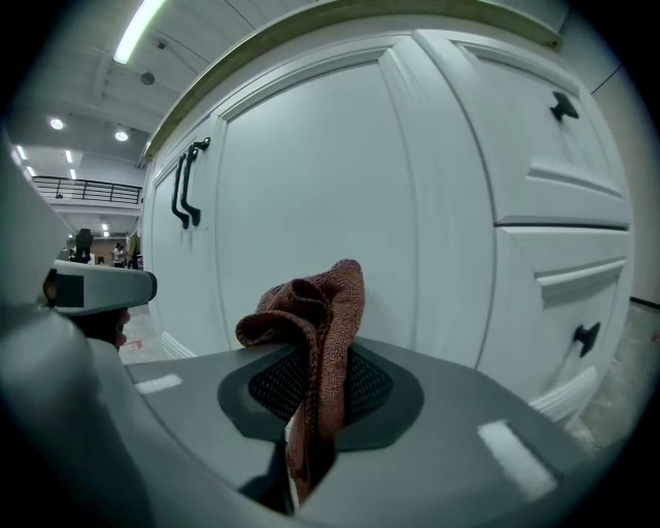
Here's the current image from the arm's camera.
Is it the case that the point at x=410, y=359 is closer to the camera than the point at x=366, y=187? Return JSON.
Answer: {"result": true}
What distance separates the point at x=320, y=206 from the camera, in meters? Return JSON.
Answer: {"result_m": 0.107}
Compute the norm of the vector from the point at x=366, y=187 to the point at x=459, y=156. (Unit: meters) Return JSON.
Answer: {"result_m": 0.067}
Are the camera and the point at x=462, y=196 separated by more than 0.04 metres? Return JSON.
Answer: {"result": true}
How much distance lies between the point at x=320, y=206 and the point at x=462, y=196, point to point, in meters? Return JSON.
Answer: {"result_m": 0.094}
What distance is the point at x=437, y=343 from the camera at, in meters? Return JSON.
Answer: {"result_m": 0.084}
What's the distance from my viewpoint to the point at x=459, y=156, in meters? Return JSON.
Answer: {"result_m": 0.072}
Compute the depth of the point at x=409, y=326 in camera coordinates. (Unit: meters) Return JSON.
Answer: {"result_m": 0.091}
